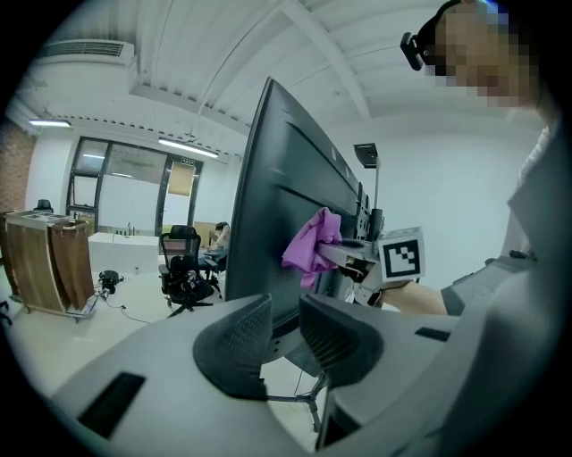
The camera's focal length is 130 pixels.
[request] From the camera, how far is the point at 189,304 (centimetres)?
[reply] ~129 cm
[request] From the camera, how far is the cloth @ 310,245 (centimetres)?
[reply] ~27 cm
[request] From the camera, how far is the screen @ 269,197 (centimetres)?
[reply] ~28 cm
